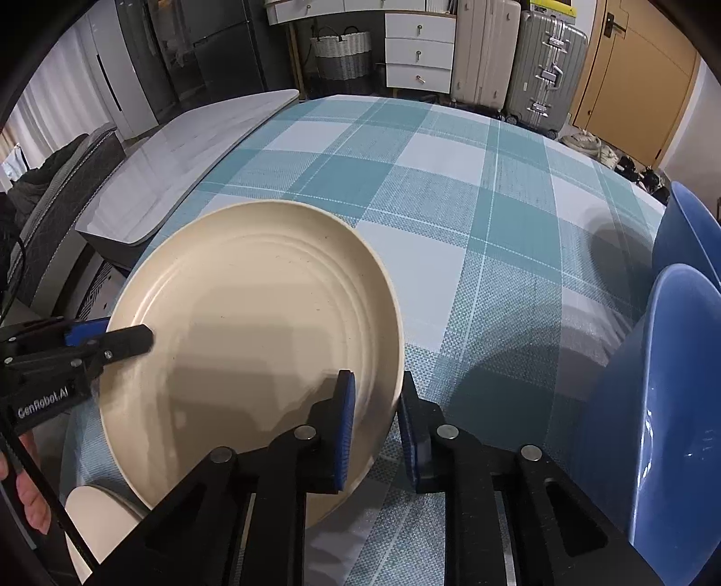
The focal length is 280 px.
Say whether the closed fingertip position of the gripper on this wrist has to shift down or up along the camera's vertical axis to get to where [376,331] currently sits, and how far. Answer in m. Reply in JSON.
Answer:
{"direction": "up", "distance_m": 0.027}

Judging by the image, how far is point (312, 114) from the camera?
0.918 ft

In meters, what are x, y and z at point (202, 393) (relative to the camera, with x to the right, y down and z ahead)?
(-0.100, 0.047, 0.135)

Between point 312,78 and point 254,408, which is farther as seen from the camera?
point 312,78

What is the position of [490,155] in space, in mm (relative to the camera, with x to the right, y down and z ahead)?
(115, -156, 229)

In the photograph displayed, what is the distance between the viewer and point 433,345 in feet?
0.479

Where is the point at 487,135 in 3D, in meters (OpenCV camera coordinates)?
(0.126, -0.199, 0.248)

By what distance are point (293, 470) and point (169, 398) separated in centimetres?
12.6

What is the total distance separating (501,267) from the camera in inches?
6.61

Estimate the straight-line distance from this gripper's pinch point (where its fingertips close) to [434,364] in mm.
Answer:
33

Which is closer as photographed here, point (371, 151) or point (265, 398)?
point (265, 398)

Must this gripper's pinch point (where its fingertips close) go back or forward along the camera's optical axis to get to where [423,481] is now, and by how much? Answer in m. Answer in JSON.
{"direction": "back", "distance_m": 0.063}

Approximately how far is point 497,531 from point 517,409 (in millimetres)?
101

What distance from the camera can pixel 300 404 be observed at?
0.133m

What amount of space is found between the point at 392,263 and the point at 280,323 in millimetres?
76

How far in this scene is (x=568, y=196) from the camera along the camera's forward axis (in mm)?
205

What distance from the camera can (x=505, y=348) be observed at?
0.143 meters

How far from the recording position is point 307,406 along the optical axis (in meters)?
0.133

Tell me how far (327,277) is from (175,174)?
0.512 m

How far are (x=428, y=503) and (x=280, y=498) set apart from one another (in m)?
0.089

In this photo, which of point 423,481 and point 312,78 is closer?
point 423,481

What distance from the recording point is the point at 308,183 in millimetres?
210

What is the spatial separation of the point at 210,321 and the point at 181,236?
0.066 metres

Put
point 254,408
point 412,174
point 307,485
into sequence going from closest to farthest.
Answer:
point 307,485 < point 254,408 < point 412,174

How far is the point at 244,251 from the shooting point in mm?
169

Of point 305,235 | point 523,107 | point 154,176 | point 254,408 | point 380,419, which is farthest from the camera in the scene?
point 523,107

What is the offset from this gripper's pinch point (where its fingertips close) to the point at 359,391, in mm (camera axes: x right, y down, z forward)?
(-9, 2, 3)
